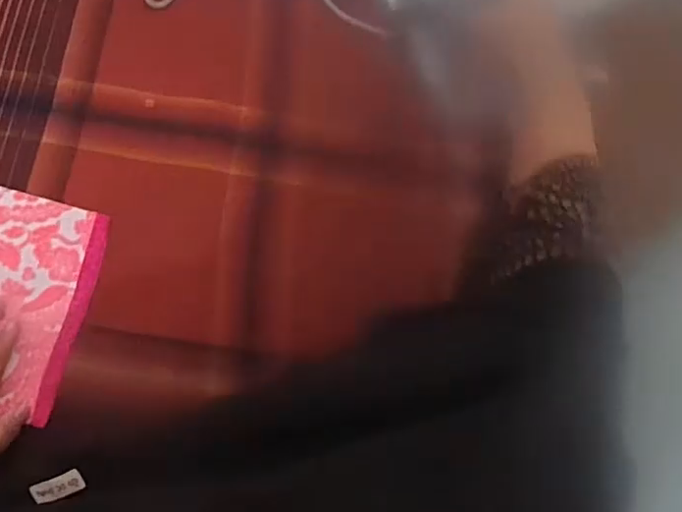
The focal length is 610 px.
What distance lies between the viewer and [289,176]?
0.559 meters

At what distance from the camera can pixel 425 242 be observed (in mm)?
578

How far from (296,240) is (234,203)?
0.213 ft

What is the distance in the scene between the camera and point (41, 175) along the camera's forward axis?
0.474 meters

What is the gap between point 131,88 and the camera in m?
0.525

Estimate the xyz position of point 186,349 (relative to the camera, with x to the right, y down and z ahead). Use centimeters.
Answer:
(-12.4, 7.7, 48.1)

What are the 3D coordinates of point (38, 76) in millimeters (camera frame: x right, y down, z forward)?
(-276, -170, 495)

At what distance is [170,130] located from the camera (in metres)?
0.535

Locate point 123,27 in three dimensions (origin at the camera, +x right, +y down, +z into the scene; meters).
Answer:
(-0.205, -0.227, 0.538)

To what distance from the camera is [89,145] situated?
50.1cm

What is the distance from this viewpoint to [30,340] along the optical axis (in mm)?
431

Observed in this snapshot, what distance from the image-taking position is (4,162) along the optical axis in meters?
0.462

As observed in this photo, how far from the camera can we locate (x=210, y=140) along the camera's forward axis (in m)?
0.550
